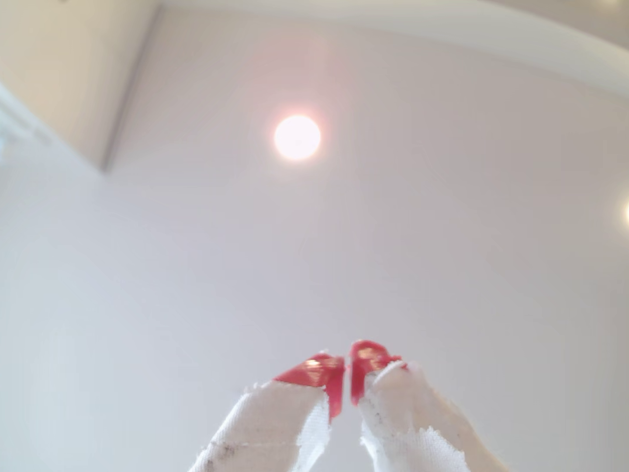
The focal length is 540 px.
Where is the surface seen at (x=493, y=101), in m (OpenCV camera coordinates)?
(0.309, -0.234, 0.861)

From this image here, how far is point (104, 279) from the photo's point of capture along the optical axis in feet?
2.708

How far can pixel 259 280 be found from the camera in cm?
82.0

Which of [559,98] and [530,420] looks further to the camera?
[559,98]

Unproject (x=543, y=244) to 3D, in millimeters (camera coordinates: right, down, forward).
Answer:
(378, 13, 820)

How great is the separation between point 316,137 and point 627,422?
2.483 ft

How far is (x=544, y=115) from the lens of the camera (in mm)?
856

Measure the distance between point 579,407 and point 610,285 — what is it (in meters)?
0.218

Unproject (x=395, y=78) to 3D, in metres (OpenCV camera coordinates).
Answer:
(0.137, -0.266, 0.870)

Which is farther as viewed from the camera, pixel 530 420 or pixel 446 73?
pixel 446 73

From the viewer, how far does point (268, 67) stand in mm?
879

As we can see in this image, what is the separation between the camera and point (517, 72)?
0.870m

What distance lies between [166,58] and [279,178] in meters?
0.311

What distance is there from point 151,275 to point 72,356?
0.203 metres

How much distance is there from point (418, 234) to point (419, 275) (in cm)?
6.3

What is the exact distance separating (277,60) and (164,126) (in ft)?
0.729

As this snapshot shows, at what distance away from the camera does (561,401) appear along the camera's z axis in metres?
0.771

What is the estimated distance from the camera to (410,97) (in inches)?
34.02

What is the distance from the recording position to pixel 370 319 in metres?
0.806

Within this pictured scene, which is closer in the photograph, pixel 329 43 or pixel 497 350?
pixel 497 350

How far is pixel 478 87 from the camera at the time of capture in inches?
34.08
